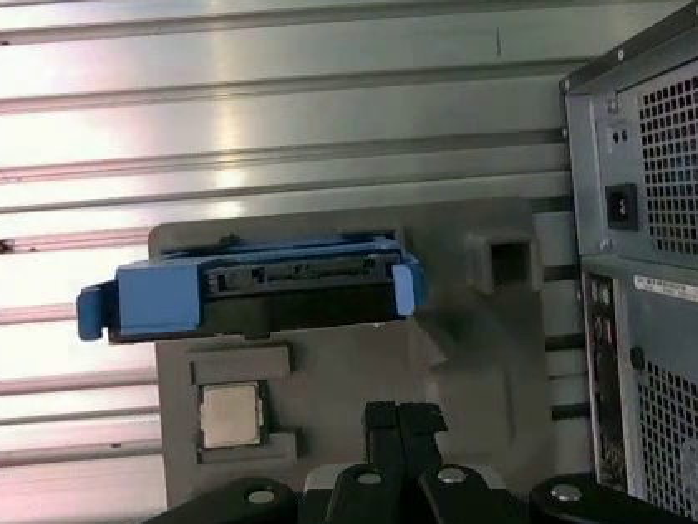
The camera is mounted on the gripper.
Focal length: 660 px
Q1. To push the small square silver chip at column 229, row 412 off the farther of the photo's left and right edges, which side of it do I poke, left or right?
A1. left

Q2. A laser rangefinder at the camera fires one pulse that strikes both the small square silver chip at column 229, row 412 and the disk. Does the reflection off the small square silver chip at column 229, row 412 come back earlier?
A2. no

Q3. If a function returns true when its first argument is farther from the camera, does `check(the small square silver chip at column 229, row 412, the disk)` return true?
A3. yes

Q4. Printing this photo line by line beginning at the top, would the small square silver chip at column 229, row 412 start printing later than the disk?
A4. yes

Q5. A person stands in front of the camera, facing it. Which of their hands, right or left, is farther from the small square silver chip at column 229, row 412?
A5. left

